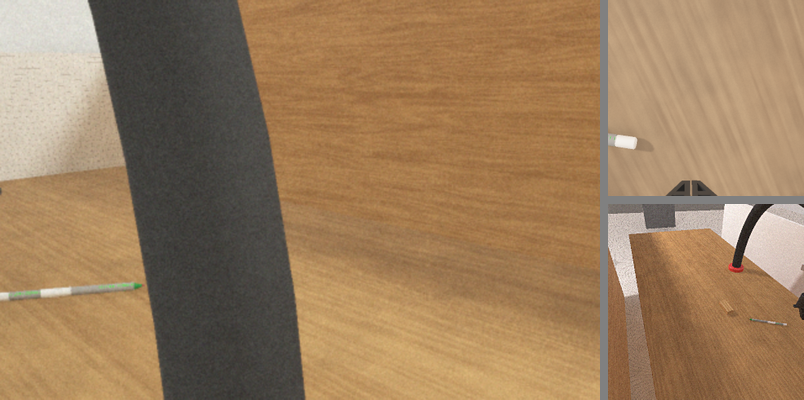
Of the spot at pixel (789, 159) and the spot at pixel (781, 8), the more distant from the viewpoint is the spot at pixel (789, 159).
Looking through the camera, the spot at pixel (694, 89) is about 19.8cm away.
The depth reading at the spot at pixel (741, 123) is 20.7cm.
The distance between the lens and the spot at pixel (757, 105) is 20.4cm.
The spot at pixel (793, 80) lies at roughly 20.0cm from the camera.
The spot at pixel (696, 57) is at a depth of 19.2cm.
